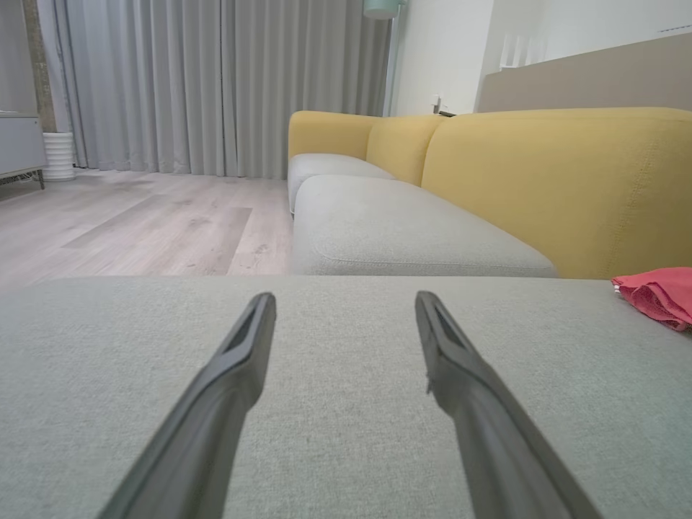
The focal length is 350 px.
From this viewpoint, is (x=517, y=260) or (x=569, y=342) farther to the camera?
(x=517, y=260)

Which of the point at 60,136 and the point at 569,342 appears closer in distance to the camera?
the point at 569,342

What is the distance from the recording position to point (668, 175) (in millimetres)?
660

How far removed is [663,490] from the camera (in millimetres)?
203

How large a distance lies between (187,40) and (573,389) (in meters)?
3.883

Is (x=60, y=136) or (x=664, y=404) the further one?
(x=60, y=136)

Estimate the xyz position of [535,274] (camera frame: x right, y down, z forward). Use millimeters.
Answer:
(393, 32, 728)

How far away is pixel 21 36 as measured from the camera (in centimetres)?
251.4

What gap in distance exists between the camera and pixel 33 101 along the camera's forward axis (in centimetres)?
259.2

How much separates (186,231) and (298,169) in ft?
2.386

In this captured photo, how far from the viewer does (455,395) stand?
0.254ft

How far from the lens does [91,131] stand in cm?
327.5

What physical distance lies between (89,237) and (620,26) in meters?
2.379

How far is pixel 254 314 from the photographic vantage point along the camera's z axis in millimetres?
93

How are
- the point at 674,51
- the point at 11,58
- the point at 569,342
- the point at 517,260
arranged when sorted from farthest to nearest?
the point at 11,58 > the point at 674,51 > the point at 517,260 > the point at 569,342

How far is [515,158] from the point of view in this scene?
102.9cm

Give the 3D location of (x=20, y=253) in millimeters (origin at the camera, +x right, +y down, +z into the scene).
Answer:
(-1309, -26, 1359)

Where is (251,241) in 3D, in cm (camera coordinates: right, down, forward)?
(-46.9, -9.1, 174.3)

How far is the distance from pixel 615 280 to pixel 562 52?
1587 mm

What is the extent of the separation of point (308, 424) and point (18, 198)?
9.276 feet

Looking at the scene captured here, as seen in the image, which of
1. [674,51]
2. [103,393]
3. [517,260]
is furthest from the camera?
[674,51]

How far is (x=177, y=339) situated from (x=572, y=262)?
824 millimetres

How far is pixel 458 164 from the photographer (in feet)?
4.465
